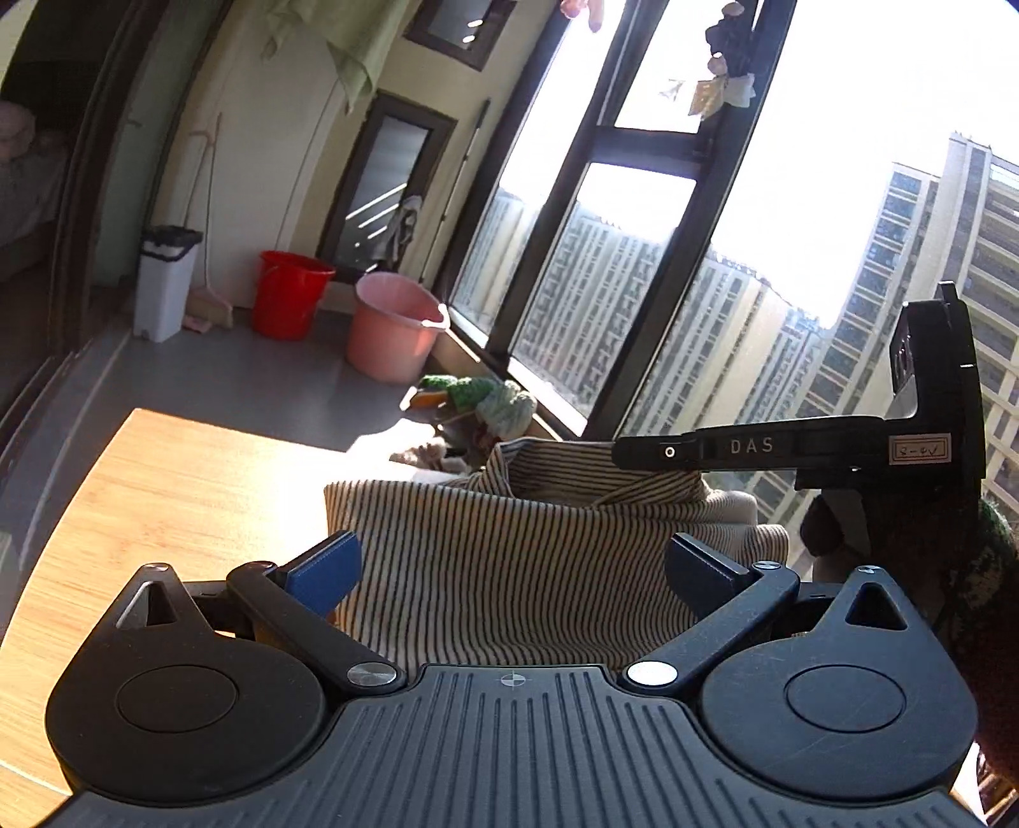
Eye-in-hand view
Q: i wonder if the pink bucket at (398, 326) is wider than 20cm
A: Yes.
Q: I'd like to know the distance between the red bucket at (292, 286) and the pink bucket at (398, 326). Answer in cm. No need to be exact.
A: 50
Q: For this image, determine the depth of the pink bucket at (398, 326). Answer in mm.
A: 1812
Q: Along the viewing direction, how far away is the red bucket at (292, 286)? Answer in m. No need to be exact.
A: 1.77
